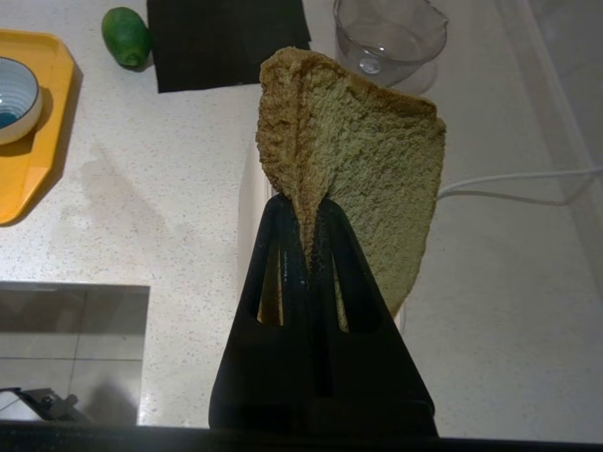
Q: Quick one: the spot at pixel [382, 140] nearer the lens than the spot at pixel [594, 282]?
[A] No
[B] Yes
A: B
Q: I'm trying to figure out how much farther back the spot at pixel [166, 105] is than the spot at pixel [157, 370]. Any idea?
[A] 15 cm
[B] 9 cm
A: A
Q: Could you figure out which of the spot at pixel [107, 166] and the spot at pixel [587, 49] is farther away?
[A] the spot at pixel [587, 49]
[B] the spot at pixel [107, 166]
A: A
